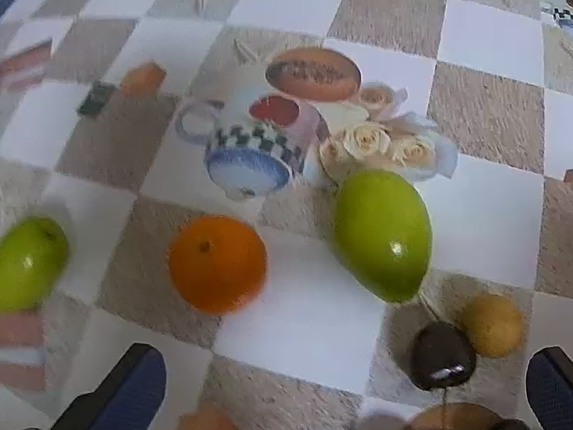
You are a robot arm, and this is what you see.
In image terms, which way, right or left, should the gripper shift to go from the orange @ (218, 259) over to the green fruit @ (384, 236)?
Right

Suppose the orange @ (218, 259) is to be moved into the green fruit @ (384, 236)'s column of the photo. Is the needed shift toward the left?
No

